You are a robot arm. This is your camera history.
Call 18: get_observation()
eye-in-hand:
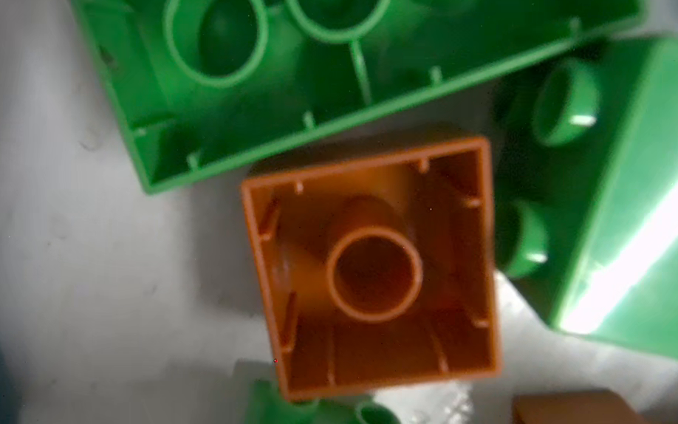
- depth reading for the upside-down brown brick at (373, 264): 7.8 centimetres.
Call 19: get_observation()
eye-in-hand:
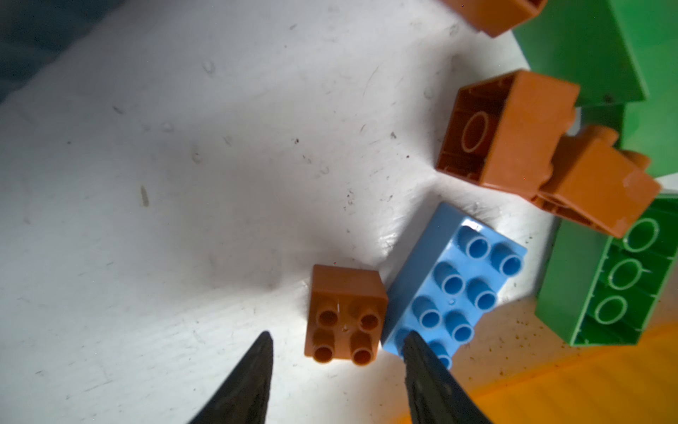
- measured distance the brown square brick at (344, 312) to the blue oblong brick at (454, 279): 4.6 centimetres.
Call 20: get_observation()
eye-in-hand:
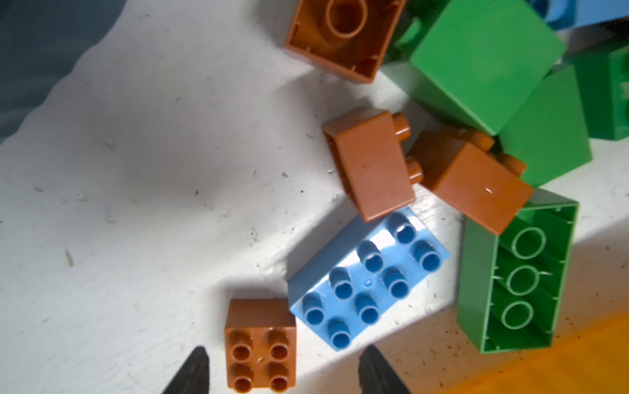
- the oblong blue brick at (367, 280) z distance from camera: 13.1 centimetres.
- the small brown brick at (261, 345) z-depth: 13.5 centimetres.
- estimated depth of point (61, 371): 14.8 centimetres.
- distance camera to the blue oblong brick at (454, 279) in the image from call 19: 9.5 centimetres.
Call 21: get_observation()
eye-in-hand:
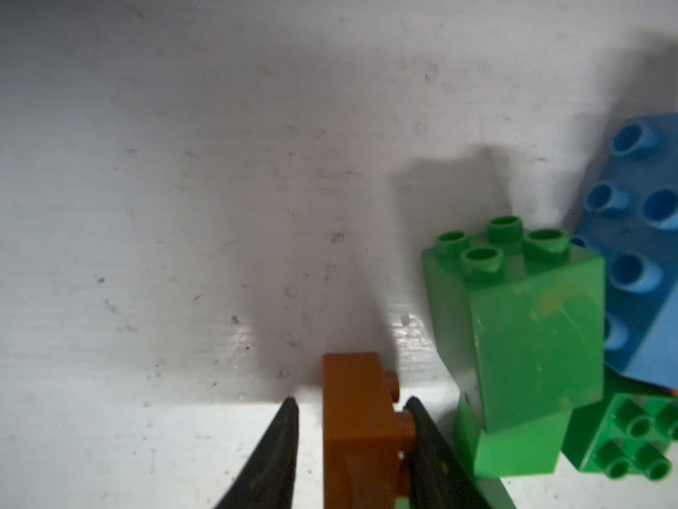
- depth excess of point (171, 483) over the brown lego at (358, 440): 4.3 centimetres.
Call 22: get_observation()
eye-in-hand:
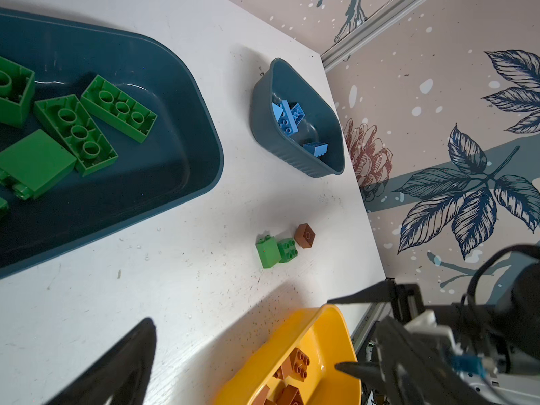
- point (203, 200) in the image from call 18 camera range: 8.9 centimetres.
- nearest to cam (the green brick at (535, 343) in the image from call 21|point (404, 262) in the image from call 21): The green brick at (535, 343) in the image from call 21.
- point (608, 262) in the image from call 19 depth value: 9.8 centimetres.
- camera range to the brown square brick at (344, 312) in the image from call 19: 9.6 centimetres.
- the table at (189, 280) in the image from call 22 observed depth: 27.6 centimetres.
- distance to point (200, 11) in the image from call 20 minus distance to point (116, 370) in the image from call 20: -4.2 centimetres.
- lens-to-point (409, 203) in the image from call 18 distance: 8.4 centimetres.
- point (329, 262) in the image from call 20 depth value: 13.2 centimetres.
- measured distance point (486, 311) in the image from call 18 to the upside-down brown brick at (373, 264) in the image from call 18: 1.8 centimetres.
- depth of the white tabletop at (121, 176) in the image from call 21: 7.9 centimetres.
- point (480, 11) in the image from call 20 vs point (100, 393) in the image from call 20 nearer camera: Point (480, 11) in the image from call 20.
